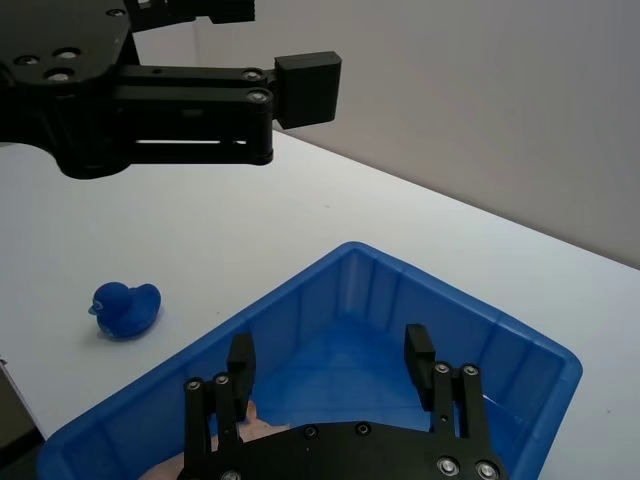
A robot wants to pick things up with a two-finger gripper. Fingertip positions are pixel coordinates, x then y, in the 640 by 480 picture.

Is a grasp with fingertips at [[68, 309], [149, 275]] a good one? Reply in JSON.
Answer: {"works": false, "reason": "misses"}

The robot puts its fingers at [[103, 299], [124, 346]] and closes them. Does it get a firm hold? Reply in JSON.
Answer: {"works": true}

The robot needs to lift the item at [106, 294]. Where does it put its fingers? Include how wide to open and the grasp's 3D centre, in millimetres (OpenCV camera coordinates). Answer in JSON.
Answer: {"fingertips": [[84, 332], [171, 293]], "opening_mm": 73, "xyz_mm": [-159, 61, 331]}

